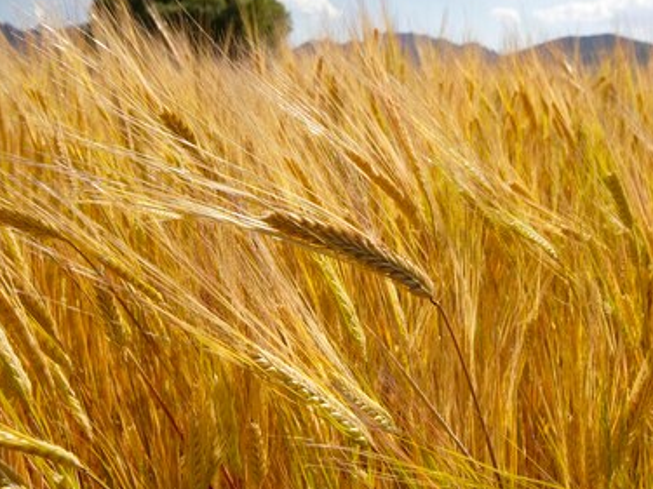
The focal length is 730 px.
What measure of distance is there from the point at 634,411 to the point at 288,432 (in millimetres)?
416

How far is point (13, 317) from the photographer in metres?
0.91

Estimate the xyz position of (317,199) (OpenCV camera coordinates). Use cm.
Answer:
(-1, -7, 114)

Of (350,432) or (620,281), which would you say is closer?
(350,432)

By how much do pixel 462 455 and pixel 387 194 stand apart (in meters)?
0.49

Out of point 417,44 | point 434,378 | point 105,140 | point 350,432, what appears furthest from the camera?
point 417,44

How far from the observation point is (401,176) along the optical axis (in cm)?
113

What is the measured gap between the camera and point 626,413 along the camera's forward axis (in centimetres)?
82

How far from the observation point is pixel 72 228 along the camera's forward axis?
934 millimetres

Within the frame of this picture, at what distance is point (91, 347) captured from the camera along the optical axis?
1232 millimetres

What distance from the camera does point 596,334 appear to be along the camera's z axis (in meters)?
0.88

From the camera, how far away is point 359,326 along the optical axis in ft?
3.13

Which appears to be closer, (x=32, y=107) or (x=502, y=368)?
(x=502, y=368)

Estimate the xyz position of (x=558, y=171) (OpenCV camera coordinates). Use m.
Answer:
(0.49, -0.15, 1.51)

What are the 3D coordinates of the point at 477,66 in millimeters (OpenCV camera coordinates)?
(808, -944, 3880)

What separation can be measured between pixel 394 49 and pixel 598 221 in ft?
5.81

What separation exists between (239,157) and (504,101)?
138cm

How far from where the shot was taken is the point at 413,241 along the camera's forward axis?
1.23m

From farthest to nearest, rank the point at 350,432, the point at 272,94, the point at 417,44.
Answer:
the point at 417,44, the point at 272,94, the point at 350,432

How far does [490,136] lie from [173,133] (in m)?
0.68

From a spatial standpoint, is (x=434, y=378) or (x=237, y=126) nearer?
(x=434, y=378)

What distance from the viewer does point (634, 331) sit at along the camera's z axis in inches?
39.4

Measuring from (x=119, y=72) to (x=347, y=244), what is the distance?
0.99 meters
